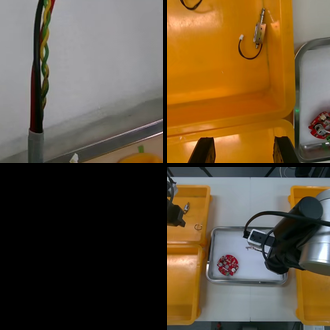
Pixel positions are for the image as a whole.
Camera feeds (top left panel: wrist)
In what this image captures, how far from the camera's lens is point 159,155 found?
0.315 m

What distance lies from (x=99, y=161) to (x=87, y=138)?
4.7 cm

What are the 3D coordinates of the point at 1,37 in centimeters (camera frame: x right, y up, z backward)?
(-6.6, 3.6, -24.9)

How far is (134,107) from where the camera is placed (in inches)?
11.09

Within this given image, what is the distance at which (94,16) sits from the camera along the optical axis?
25.4cm

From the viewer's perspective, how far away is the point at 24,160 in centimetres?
27.1

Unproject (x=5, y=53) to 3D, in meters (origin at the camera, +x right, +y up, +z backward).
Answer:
(-0.063, 0.023, -0.254)

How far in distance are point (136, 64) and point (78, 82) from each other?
52 mm

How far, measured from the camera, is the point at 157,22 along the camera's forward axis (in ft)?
0.865

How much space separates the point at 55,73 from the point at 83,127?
0.174ft

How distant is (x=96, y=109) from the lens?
0.918ft

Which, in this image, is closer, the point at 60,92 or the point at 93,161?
the point at 60,92

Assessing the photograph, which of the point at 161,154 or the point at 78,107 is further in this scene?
the point at 161,154

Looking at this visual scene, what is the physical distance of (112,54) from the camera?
0.267 m

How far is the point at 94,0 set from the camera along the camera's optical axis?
25.0cm

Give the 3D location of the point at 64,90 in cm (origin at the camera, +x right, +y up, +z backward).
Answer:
(-1.4, -0.7, -27.1)

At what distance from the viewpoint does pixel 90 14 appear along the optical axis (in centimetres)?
25.3

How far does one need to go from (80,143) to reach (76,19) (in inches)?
3.98

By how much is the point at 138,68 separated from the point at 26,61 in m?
0.095

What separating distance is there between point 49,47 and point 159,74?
9.6 centimetres
